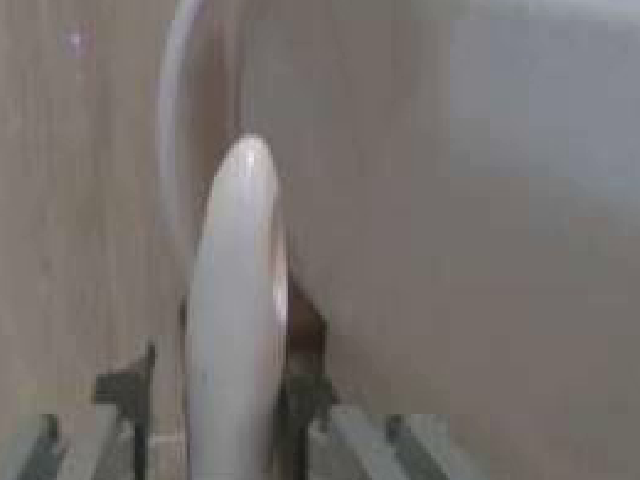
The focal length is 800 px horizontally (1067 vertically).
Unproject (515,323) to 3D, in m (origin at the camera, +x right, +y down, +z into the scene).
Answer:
(0.078, 0.025, 0.353)

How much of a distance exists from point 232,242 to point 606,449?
19.8cm

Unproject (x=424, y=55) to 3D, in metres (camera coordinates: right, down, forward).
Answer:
(0.047, -0.066, 0.389)

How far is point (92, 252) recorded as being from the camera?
77.7 cm

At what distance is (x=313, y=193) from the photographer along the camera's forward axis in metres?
0.517

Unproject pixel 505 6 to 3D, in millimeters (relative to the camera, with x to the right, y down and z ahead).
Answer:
(74, -73, 341)

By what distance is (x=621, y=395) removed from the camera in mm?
314

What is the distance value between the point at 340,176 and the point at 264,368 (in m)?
0.302

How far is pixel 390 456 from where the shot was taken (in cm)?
15.4

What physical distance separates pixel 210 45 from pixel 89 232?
0.893 feet

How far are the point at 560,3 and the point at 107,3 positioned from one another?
51.4cm

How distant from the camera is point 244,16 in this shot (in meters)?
0.583

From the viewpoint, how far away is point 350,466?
0.152 meters

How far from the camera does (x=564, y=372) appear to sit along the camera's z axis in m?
0.335

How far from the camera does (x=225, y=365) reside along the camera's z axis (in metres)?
0.178

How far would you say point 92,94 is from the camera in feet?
2.439

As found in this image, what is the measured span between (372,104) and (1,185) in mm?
437

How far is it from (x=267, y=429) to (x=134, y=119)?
0.618 m
